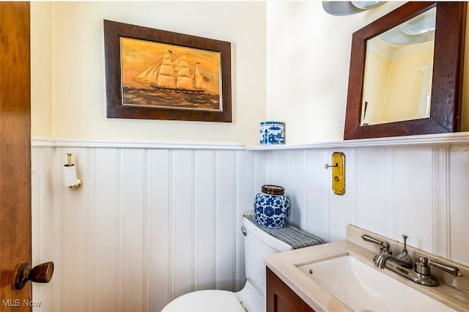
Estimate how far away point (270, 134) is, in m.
1.253
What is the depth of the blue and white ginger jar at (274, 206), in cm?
110.2
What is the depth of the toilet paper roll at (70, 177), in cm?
100.8
